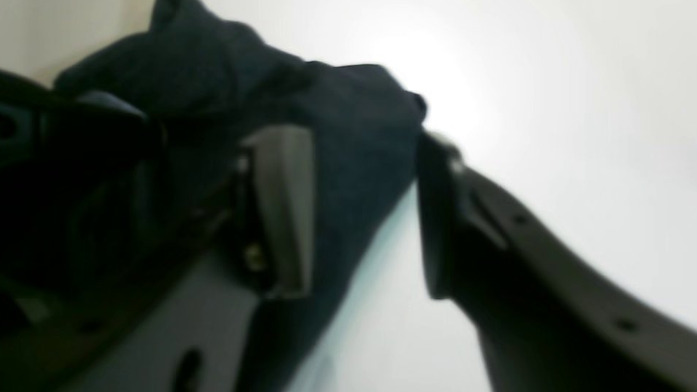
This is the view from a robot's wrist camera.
**Question:** which is nearer, the spot at (584, 175) or the spot at (377, 360)
**Answer:** The spot at (377, 360).

**Question:** Work out how far the spot at (360, 302) is from the camera's viewpoint. Use centimeters.
**Answer:** 19.8 cm.

**Question:** The spot at (661, 125) is how far from the camera (centimeters)?
**Answer:** 22.9 cm.

**Question:** Give me the depth of the spot at (634, 33). Use centimeters.
**Answer:** 25.3 cm.

**Question:** Estimate the distance between the camera and the spot at (267, 47). Use centimeters.
**Answer:** 21.5 cm.

